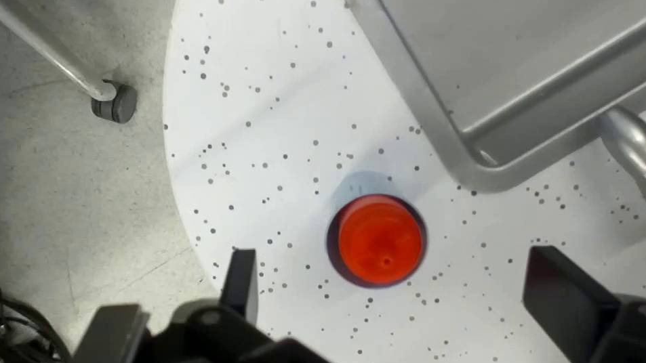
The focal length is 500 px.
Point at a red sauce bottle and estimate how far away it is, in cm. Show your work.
Location: (381, 239)
Edge pixels: (377, 194), (377, 287)
Span in the image = 287 − 194 = 93 px
Real span ≈ 3.9 cm
Distance = focal length × real span / span in the image = 500 × 3.9 / 93 = 21.0 cm
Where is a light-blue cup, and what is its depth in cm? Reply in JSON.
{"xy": [365, 183], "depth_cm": 28.1}
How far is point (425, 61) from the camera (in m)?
0.32
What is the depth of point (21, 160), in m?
0.87
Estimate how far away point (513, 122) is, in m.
0.31
